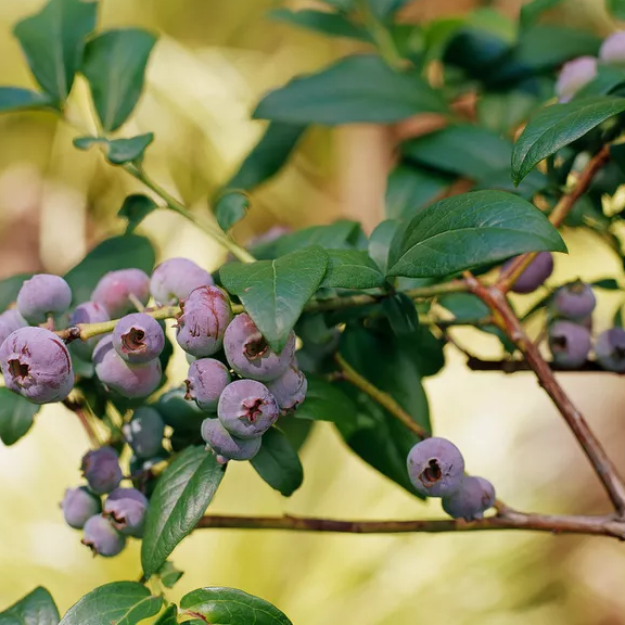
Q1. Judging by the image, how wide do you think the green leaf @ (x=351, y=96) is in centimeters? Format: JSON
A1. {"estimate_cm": 1.8}

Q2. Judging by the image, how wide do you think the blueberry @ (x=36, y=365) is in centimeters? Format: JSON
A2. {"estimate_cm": 1.5}

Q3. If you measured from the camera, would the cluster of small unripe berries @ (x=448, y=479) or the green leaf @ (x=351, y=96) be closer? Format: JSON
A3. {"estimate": "cluster of small unripe berries"}

